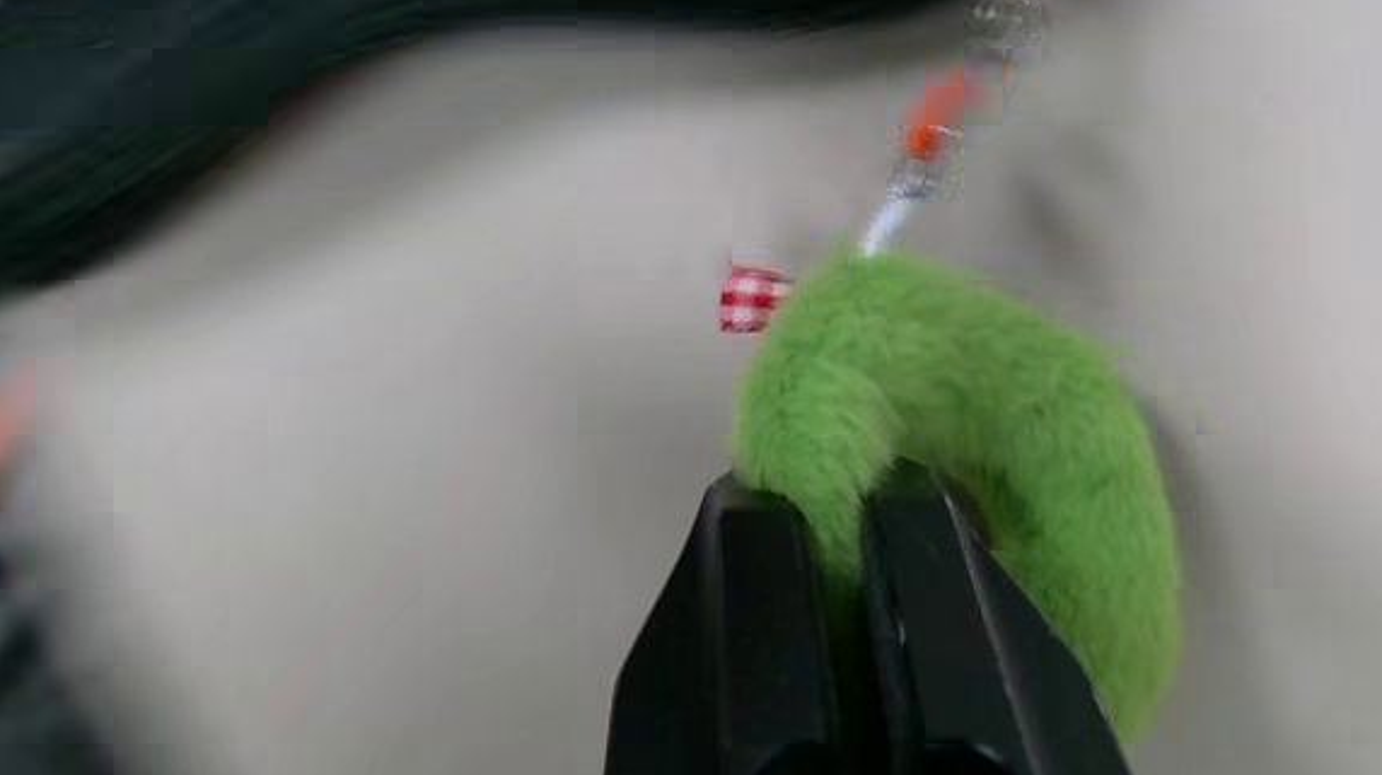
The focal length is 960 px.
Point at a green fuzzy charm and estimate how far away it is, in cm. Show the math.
Location: (999, 435)
Edges: (753, 360), (1180, 574)
Size in the image = √((1180 - 753)² + (574 - 360)²) = 478 px
True size ≈ 4.8 cm
Depth = focal length × true size / size in the image = 960 × 4.8 / 478 = 9.6 cm
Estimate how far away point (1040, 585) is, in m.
0.094
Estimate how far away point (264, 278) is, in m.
0.151
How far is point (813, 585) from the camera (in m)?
0.072
